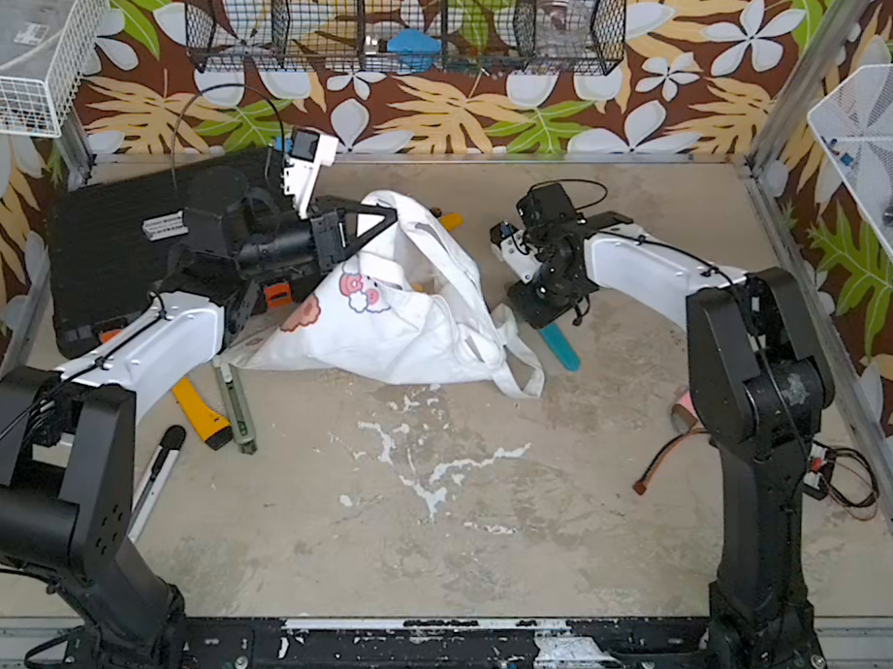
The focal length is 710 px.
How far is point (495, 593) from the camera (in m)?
0.806
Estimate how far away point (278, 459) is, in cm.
91.8
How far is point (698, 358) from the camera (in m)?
0.581
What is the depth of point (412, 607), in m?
0.799
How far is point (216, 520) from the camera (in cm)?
87.1
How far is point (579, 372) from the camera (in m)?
0.992
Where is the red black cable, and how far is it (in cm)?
(666, 448), 91.0 cm
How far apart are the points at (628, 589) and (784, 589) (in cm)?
21.1
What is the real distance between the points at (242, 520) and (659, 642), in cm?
49.2
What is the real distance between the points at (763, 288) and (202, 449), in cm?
67.3
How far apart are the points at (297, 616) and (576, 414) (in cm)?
42.5
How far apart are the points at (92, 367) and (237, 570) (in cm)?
42.8
